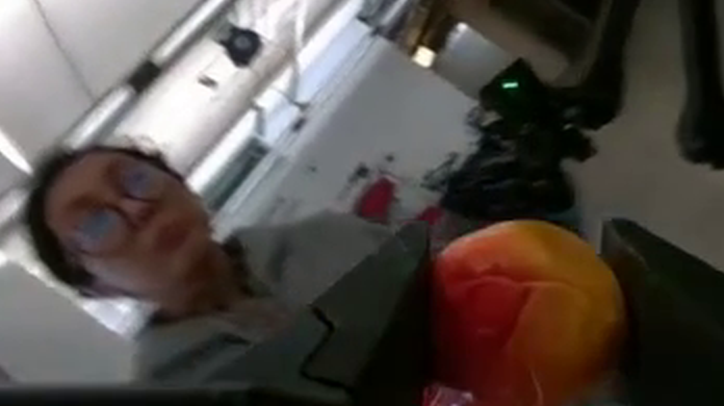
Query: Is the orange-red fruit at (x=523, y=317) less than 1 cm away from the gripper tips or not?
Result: no
